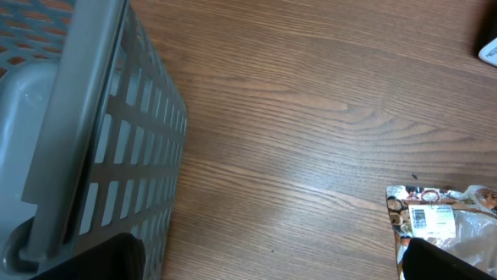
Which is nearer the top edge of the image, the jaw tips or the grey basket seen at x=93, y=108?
the grey basket seen at x=93, y=108
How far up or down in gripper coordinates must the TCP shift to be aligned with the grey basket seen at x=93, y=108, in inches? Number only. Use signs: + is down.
-1.6
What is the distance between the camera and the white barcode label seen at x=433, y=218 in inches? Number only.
14.6
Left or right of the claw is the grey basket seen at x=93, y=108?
left
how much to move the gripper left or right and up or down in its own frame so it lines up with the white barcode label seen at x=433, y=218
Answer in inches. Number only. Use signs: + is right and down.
(+8.7, +6.7)
